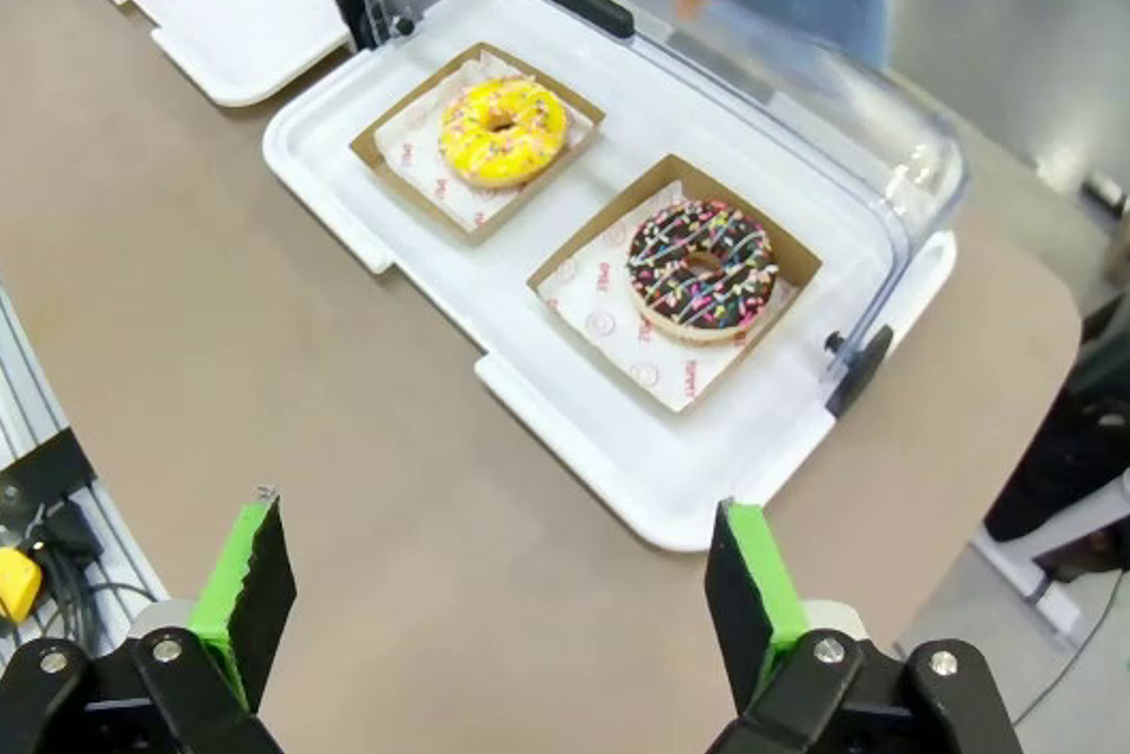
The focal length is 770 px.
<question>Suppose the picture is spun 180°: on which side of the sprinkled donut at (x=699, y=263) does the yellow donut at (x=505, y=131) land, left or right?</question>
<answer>right</answer>
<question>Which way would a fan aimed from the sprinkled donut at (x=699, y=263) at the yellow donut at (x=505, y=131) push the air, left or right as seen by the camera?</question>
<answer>left</answer>
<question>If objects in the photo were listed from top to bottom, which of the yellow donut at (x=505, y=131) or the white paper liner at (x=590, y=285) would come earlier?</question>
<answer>the yellow donut</answer>
